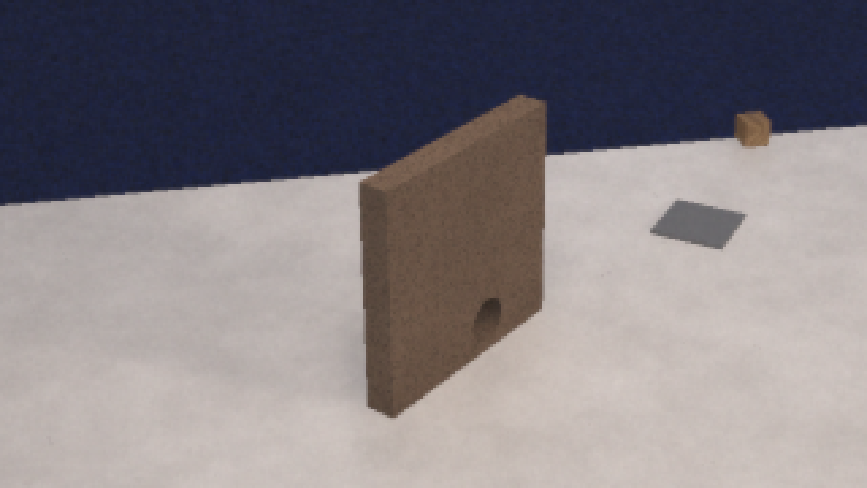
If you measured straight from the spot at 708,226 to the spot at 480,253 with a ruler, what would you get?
About 27 cm.
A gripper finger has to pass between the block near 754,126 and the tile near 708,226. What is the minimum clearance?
About 13 cm.
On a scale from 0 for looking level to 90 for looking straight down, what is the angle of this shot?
About 29 deg.
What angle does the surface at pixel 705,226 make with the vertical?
About 89 deg.
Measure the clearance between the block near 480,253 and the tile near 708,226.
About 15 cm.
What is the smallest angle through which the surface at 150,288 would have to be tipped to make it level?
About 0 deg.
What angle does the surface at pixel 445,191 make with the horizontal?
About 90 deg.
